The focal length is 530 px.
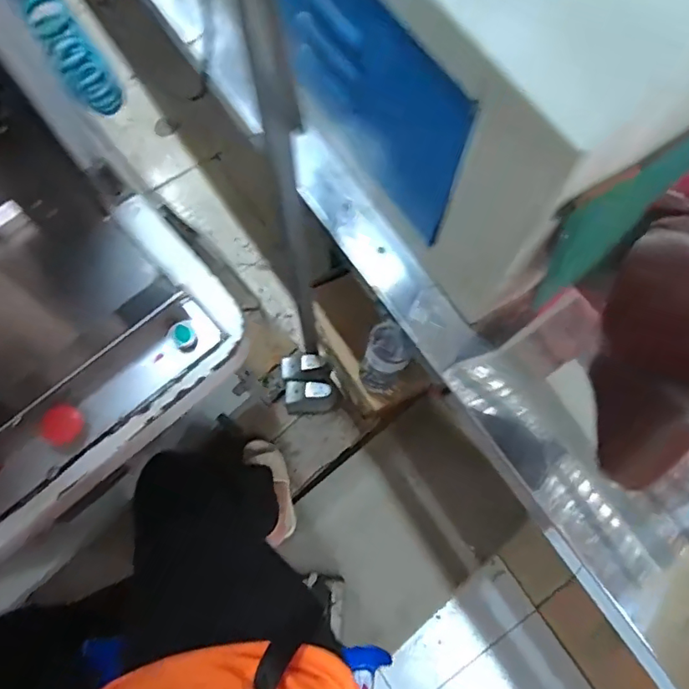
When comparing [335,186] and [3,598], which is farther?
[3,598]

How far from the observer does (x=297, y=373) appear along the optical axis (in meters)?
1.29

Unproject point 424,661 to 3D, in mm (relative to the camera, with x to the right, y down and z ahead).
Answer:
(187, 745, 1236)

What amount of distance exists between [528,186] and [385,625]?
3.715 feet

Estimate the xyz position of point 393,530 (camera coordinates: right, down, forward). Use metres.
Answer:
(0.122, 0.464, 1.312)

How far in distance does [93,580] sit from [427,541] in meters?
0.76

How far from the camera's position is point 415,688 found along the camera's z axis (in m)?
1.22

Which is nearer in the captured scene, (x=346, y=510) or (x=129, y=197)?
(x=129, y=197)

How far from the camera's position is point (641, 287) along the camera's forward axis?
37.4 cm

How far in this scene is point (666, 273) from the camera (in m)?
0.36

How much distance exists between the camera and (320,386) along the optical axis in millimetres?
1274

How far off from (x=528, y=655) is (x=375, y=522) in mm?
467

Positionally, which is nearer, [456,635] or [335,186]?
[335,186]

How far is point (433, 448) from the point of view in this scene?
1.31 m

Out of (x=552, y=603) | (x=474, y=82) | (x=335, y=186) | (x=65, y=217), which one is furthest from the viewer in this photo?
(x=552, y=603)

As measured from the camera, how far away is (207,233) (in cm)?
161.6

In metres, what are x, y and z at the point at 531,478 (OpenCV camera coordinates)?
(0.313, 0.225, 0.881)

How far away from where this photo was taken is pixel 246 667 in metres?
0.45

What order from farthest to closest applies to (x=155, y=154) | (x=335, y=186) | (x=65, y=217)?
(x=155, y=154) → (x=335, y=186) → (x=65, y=217)

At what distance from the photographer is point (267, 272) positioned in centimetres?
155.8

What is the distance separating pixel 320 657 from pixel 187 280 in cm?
40.6

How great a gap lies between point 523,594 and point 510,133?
3.828 feet

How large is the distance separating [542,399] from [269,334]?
0.77 m
